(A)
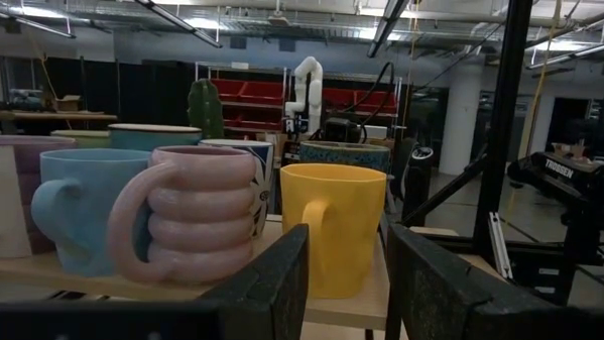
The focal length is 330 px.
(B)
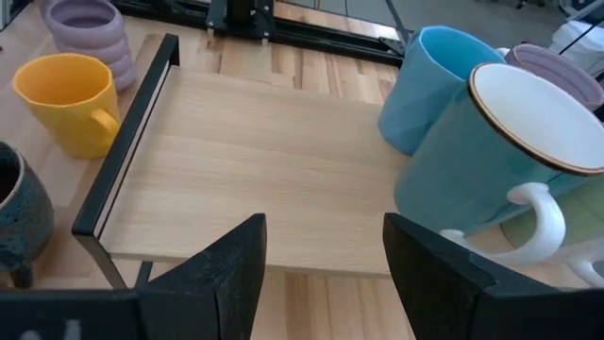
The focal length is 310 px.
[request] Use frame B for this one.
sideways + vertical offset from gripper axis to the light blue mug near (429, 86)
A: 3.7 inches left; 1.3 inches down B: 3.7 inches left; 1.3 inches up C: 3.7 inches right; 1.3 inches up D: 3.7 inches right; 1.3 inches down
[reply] C
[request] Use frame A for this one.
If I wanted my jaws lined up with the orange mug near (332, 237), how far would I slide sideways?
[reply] 0.2 inches left.
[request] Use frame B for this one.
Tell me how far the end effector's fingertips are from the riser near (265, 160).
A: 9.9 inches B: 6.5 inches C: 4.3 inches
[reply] B
